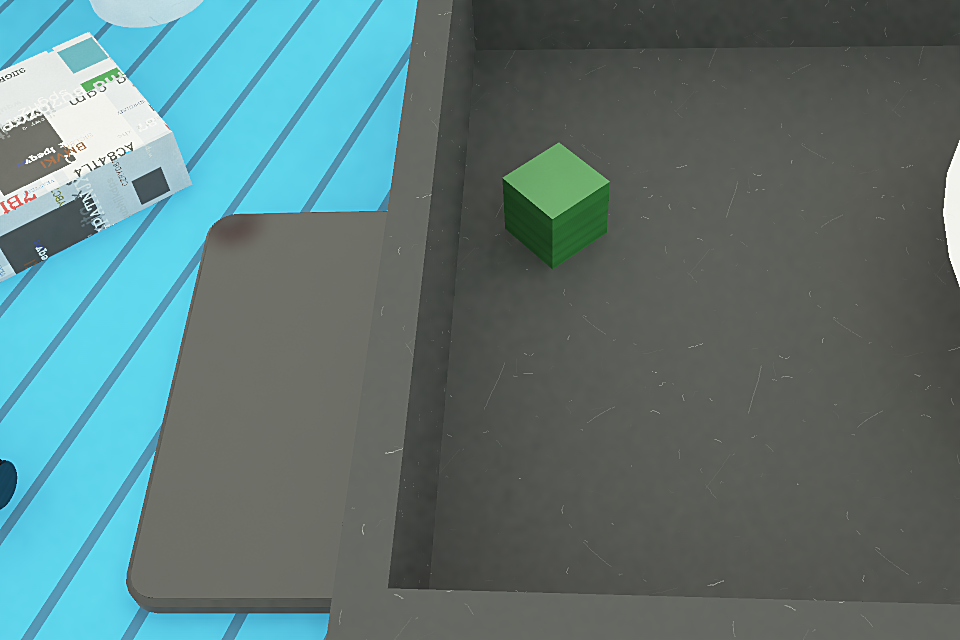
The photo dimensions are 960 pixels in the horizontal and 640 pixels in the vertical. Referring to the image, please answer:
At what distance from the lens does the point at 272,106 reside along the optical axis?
0.453m

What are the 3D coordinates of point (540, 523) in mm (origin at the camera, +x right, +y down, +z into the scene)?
(18, 62, 326)

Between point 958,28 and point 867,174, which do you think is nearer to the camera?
point 867,174

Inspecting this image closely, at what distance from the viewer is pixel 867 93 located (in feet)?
1.423

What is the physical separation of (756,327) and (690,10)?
0.491 ft

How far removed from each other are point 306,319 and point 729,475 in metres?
0.150

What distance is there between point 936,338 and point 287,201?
24.0 centimetres

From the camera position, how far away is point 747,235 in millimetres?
392

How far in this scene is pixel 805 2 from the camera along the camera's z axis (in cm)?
43.6

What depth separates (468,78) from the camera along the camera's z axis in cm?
43.1

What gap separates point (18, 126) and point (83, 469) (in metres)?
0.143

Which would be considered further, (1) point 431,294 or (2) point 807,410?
(2) point 807,410

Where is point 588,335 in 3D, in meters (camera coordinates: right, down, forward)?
(0.037, 0.005, 0.368)

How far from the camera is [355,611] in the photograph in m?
0.237

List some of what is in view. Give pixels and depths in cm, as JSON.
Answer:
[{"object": "phone", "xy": [261, 418], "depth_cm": 34.9}]

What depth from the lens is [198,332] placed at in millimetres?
372

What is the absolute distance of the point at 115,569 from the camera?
328 mm

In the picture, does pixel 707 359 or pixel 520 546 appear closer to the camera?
pixel 520 546
